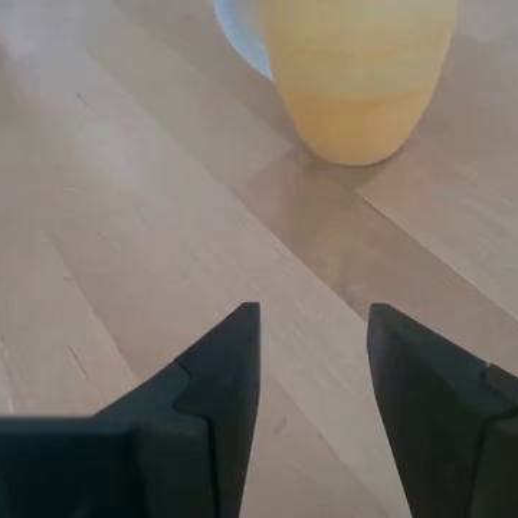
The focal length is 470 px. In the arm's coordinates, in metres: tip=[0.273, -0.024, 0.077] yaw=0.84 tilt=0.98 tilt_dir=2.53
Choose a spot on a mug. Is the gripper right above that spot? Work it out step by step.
Mug: pixel (357, 71)
Spot straight below the gripper: (339, 438)
Error right in the picture ≈ 0.022 m
Error up in the picture ≈ 0.124 m
Picture right, in the arm's axes = (cos(yaw), sin(yaw)) = (cos(0.84), sin(0.84)) = (0.667, 0.745)
Picture up, in the arm's axes = (-sin(yaw), cos(yaw)) = (-0.745, 0.667)
Move = error right × picture right + error up × picture up = 0.022 × (0.667, 0.745) + 0.124 × (-0.745, 0.667) = (-0.078, 0.099) m
Target = tip + move = (0.273, -0.024) + (-0.078, 0.099) = (0.195, 0.075) m
Length of the move = √((-0.078)² + 0.099²) = 0.126 m
Lined up (within 0.02 m)? 0.126 ≥ 0.02, so no
